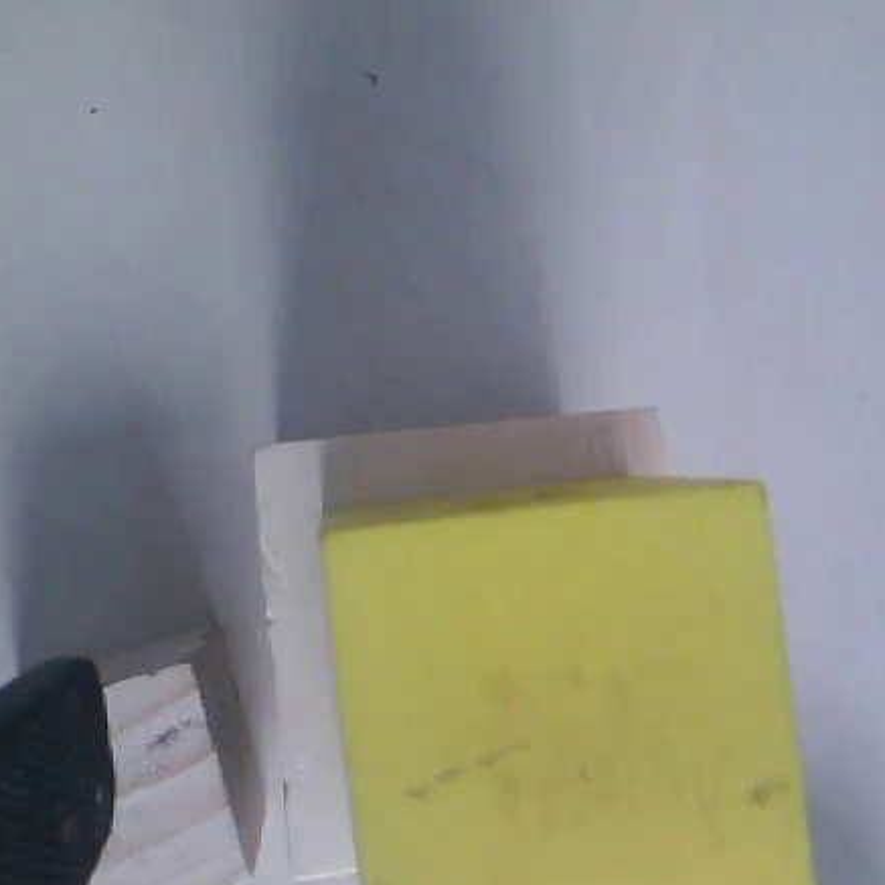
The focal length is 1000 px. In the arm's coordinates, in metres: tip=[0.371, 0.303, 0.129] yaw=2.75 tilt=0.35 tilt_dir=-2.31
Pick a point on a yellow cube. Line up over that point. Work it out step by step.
Yellow cube: pixel (576, 780)
Spot straight below the gripper: (498, 708)
Offset right in the picture ~ 0.011 m
Offset up in the picture ~ -0.010 m
Picture right, in the arm's axes = (cos(yaw), sin(yaw)) = (cos(2.75), sin(2.75)) = (-0.924, 0.382)
Picture up, in the arm's axes = (-sin(yaw), cos(yaw)) = (-0.382, -0.924)
Move = offset right * picture right + offset up * picture up = 0.011 * (-0.924, 0.382) + (-0.010) * (-0.382, -0.924) = (-0.006, 0.013) m
New position = tip + move = (0.371, 0.303) + (-0.006, 0.013) = (0.365, 0.316) m
Distance to move = sqrt((-0.006)**2 + 0.013**2) = 0.014 m
Lined up to begin with (within 0.02 m)? 0.014 < 0.02, so yes
